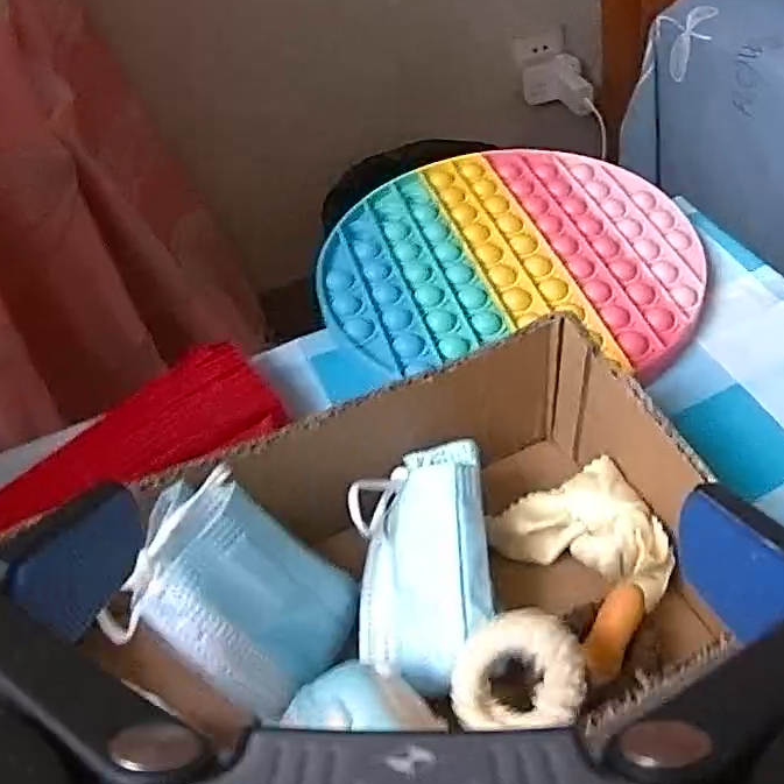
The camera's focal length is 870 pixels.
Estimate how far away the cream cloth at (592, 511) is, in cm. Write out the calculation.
Actual size ≈ 3.7 cm
Endpoints: (575, 558), (612, 462)
Size in the image = √((612 - 575)² + (558 - 462)²) = 103 px
Distance from the camera = focal length × actual size / size in the image = 870 × 3.7 / 103 = 31.3 cm
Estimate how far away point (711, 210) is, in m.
1.005
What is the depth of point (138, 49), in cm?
96.5
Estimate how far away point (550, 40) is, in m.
1.201
